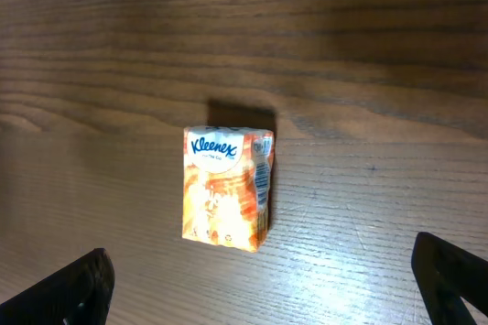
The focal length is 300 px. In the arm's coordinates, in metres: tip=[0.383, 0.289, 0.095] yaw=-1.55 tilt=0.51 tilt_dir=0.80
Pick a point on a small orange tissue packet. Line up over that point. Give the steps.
Small orange tissue packet: pixel (229, 154)
Spot straight below the gripper: (313, 203)
Error right in the picture ≈ -0.041 m
Error up in the picture ≈ 0.032 m
Picture right, in the arm's axes = (cos(yaw), sin(yaw)) = (cos(-1.55), sin(-1.55)) = (0.021, -1.000)
Picture up, in the arm's axes = (-sin(yaw), cos(yaw)) = (1.000, 0.021)
Move = error right * picture right + error up * picture up = -0.041 * (0.021, -1.000) + 0.032 * (1.000, 0.021) = (0.031, 0.042) m
Goal = tip + move = (0.383, 0.289) + (0.031, 0.042) = (0.414, 0.331) m
Distance to move = sqrt(0.031^2 + 0.042^2) = 0.052 m
Already lined up (within 0.02 m)? 0.052 >= 0.02, so no
